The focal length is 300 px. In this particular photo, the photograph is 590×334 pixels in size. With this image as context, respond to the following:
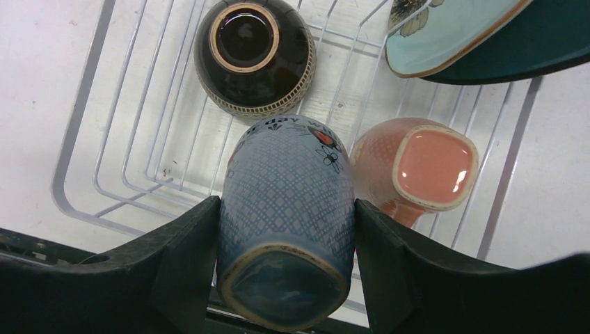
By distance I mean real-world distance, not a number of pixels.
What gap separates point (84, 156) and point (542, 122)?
1.604 ft

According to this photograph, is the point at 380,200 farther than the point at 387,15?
No

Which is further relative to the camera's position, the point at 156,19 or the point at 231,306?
the point at 156,19

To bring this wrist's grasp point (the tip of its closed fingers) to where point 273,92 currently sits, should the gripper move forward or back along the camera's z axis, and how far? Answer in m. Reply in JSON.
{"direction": "forward", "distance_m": 0.100}

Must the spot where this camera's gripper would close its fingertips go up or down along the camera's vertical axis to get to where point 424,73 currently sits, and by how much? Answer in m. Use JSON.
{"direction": "up", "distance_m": 0.082}

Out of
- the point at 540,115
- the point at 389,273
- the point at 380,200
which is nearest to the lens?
the point at 389,273

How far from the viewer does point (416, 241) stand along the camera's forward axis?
89 millimetres

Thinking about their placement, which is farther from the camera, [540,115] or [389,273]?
[540,115]

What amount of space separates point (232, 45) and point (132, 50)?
0.16 meters

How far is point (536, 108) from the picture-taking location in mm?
305

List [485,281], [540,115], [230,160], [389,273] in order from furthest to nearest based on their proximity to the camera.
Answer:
[540,115], [230,160], [389,273], [485,281]

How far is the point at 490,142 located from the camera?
30.6 cm

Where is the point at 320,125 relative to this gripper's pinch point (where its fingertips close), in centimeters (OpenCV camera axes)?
(1.8, -4.0, 1.0)

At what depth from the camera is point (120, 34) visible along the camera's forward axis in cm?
32.5

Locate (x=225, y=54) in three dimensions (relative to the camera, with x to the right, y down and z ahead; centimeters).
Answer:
(-5.1, -8.6, 23.1)

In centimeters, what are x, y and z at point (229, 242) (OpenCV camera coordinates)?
(-2.3, 2.8, 11.1)

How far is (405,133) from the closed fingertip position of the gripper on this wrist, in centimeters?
9.1

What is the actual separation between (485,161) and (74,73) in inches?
17.79

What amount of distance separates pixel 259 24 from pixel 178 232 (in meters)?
0.18

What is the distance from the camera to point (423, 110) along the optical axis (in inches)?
12.22

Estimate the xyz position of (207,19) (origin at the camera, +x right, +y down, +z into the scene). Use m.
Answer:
(-0.069, -0.118, 0.242)

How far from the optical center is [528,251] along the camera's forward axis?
1.019ft

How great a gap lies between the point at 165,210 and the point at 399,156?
0.26m

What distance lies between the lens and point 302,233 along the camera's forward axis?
0.10 metres

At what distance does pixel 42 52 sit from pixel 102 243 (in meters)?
0.22

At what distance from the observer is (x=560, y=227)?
0.31m

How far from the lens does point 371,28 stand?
1.015 feet
